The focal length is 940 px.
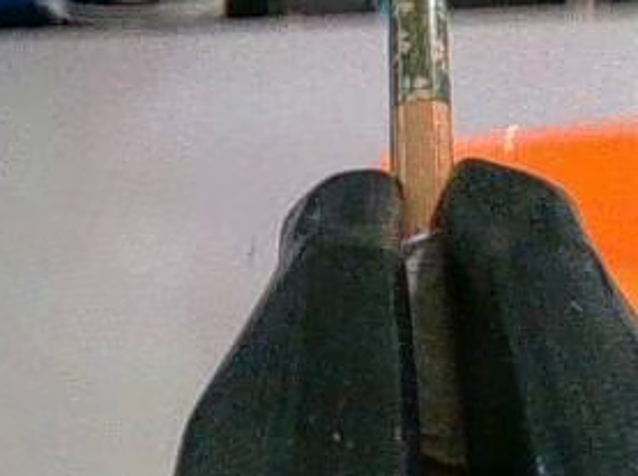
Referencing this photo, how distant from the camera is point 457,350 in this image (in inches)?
3.12

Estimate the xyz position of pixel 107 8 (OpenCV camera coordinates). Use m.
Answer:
(-0.210, -0.228, 0.903)

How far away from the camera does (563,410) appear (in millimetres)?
63

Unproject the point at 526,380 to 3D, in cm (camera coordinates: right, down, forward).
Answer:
(1.4, 1.0, 6.6)

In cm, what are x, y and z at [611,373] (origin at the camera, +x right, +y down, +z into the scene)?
(2.0, 0.9, 6.5)

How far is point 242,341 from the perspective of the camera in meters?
0.07

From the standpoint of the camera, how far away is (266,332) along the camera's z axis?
0.07 m

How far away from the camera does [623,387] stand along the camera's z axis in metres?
0.06

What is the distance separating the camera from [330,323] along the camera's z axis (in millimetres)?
71

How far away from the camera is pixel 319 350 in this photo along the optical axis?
6.8 cm

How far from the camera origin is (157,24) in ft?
2.95

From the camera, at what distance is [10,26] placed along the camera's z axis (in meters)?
0.90
